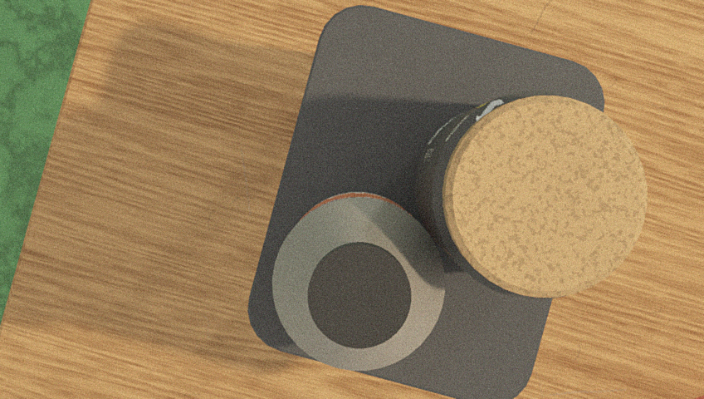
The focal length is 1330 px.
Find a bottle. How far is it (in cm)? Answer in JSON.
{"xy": [359, 282], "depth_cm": 38.4}
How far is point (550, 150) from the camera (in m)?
0.372
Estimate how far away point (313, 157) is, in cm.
50.6
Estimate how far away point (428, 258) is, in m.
0.415
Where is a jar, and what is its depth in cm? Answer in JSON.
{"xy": [533, 194], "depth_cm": 37.2}
